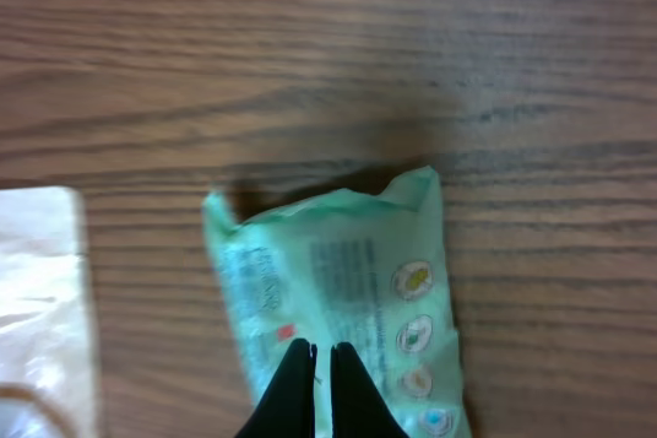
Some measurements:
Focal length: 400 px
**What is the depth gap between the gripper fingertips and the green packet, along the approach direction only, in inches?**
1.5

